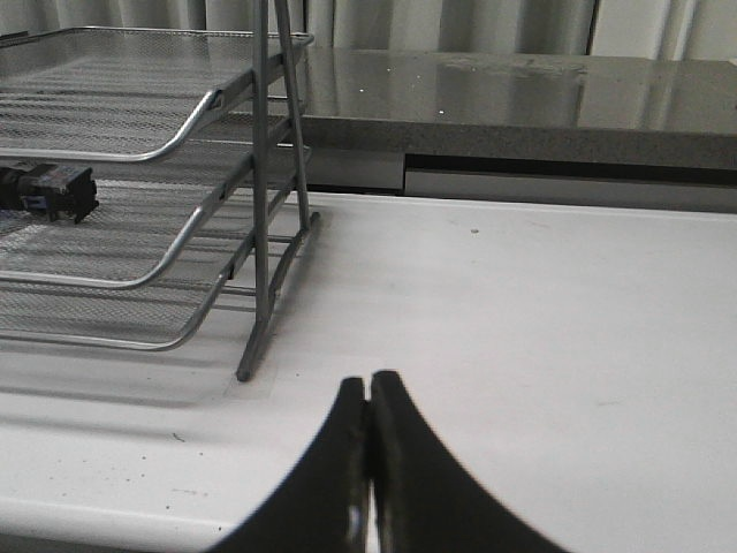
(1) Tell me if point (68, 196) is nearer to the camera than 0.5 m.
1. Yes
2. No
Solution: 1
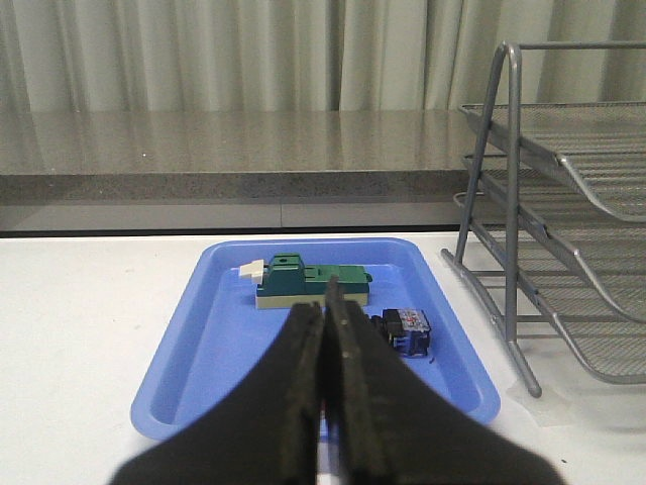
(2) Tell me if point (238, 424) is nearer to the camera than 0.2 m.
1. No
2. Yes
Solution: 2
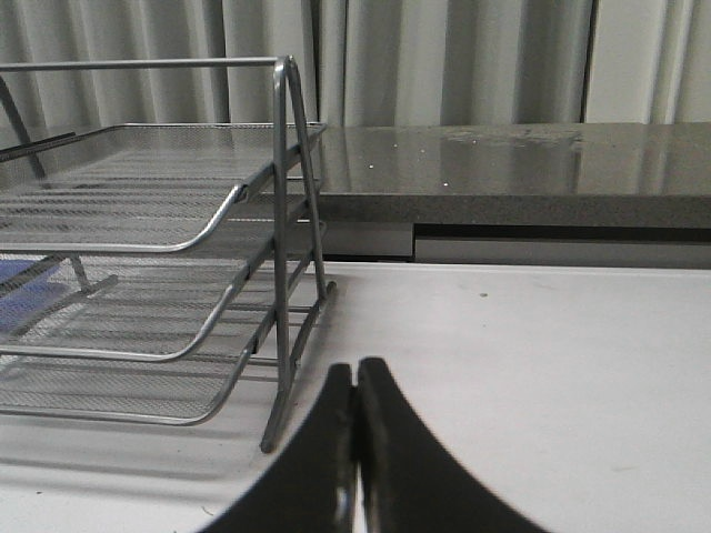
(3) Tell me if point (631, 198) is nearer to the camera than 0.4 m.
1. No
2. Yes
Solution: 1
